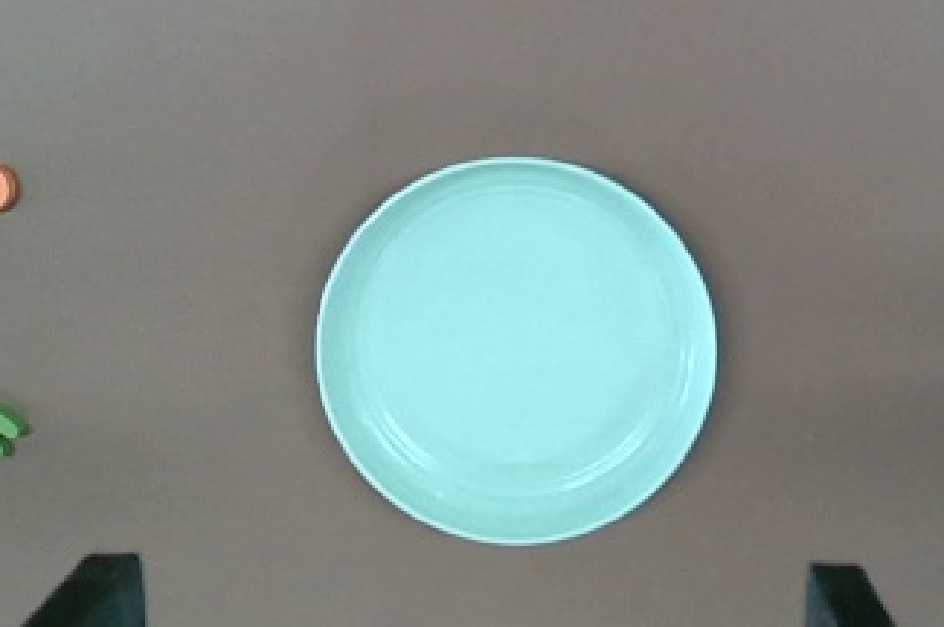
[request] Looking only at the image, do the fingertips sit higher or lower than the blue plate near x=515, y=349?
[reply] lower
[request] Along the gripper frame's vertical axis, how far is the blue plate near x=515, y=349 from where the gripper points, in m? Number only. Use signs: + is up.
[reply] -0.076
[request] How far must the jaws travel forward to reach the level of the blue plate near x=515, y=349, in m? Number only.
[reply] 0.408
